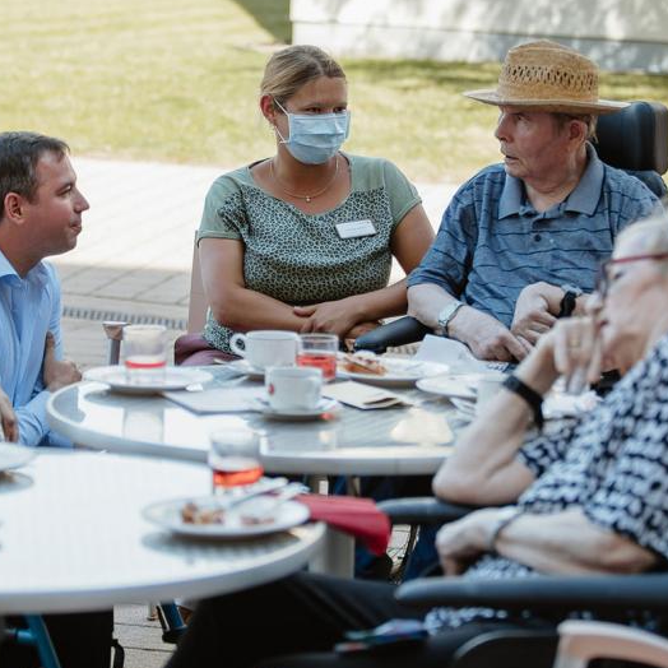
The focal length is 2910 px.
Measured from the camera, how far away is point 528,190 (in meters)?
8.26

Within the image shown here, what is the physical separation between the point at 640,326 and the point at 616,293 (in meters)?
0.09

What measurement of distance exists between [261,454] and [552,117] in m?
2.83

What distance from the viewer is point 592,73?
825 cm

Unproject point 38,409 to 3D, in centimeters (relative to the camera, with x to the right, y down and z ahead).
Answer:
(-74, 19, 729)

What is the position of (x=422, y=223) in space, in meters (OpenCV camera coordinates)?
(0.27, -0.34, 8.85)

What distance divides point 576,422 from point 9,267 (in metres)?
2.19

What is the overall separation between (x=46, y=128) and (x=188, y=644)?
68.5ft

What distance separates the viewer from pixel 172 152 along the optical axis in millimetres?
23455

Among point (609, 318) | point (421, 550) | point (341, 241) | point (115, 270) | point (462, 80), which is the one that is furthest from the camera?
point (462, 80)

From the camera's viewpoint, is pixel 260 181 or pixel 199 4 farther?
pixel 199 4

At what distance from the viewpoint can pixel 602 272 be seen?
4.93 m

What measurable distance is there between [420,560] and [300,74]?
2.05 m

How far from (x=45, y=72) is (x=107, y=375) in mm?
24001

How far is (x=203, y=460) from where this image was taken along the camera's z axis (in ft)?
18.2

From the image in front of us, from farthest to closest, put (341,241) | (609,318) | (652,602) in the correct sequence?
(341,241), (609,318), (652,602)

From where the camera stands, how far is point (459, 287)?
843 cm

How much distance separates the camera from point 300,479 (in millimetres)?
7912

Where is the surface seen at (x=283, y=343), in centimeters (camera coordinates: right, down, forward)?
(-11, 2, 648)

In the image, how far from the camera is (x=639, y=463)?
4306 millimetres

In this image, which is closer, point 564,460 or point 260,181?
point 564,460

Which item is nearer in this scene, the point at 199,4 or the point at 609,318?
the point at 609,318

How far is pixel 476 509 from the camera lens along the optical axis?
5.28 m
